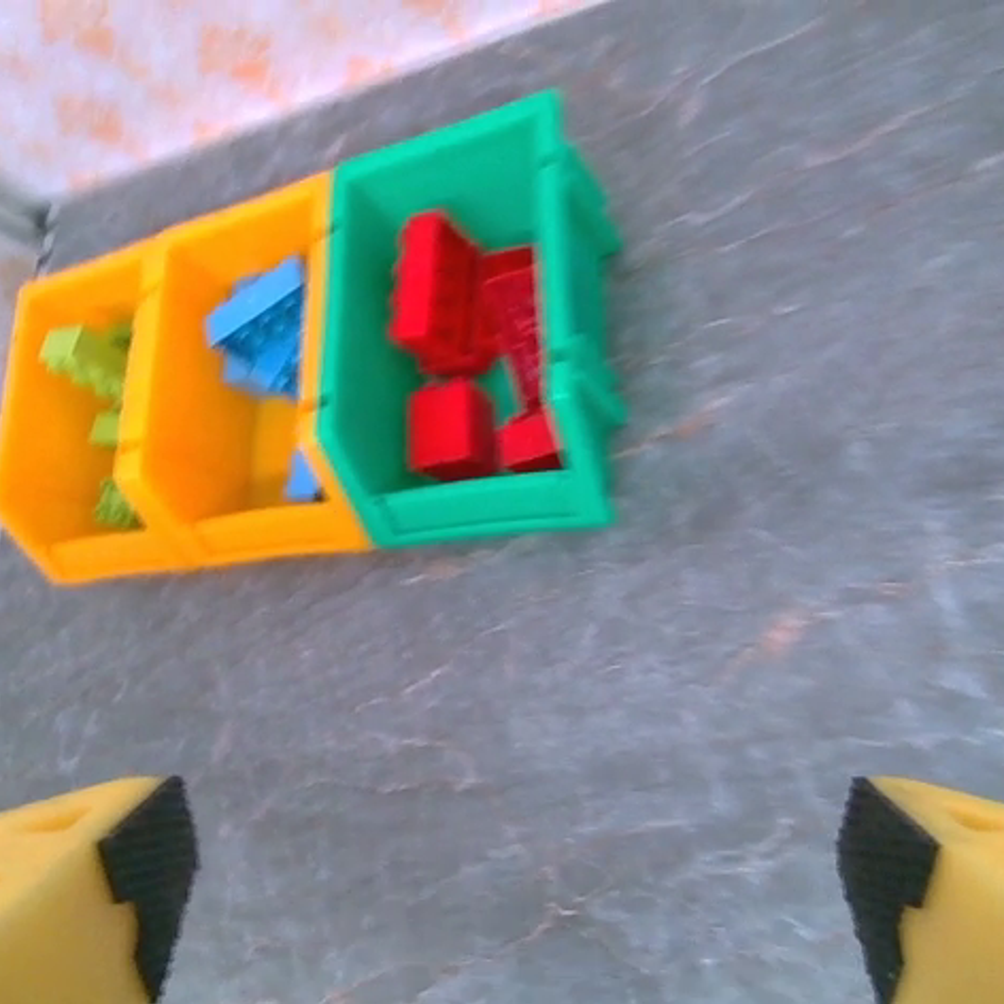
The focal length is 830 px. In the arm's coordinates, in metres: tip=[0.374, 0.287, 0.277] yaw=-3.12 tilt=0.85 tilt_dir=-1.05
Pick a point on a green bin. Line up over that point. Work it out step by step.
Green bin: pixel (462, 511)
Spot straight below the gripper: (845, 758)
Gap right in the image ~ -0.144 m
Gap up in the image ~ 0.105 m
Image right, in the arm's axes = (cos(yaw), sin(yaw)) = (cos(-3.12), sin(-3.12)) = (-1.000, -0.022)
Image up, in the arm's axes = (-sin(yaw), cos(yaw)) = (0.022, -1.000)
Move = gap right * image right + gap up * image up = -0.144 * (-1.000, -0.022) + 0.105 * (0.022, -1.000) = (0.146, -0.102) m
Target = tip + move = (0.374, 0.287) + (0.146, -0.102) = (0.520, 0.185) m
Distance to move = sqrt(0.146**2 + (-0.102)**2) = 0.178 m
Lined up already (within 0.02 m)? 0.178 >= 0.02, so no
